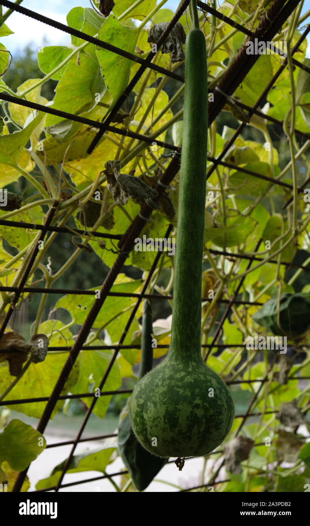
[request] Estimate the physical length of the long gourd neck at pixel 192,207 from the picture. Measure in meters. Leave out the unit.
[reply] 0.403
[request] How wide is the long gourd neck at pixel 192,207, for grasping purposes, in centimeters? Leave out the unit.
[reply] 2.9
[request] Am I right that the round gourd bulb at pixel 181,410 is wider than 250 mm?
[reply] No.
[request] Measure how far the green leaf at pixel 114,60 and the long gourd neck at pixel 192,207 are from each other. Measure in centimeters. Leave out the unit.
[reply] 30.7
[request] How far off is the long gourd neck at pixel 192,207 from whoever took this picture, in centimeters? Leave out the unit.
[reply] 73.5
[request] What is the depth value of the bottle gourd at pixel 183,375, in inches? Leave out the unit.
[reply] 29.5
